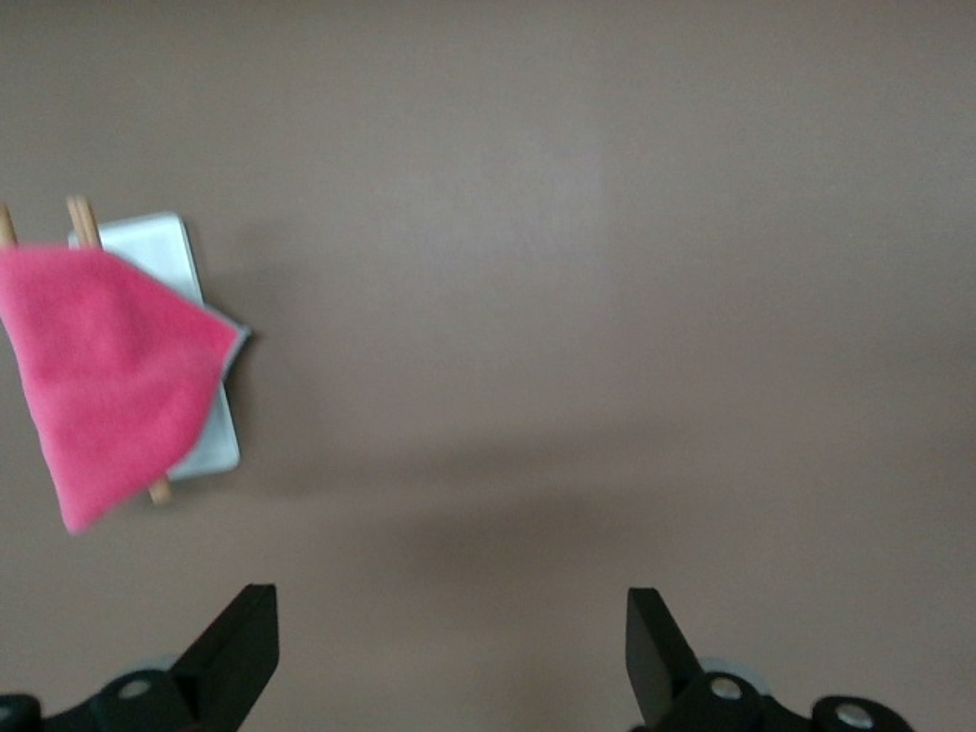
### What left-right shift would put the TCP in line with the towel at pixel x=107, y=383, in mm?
292 millimetres to the left

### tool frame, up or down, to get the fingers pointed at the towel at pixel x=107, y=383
up

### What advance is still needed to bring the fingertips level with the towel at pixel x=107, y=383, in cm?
approx. 29.7 centimetres

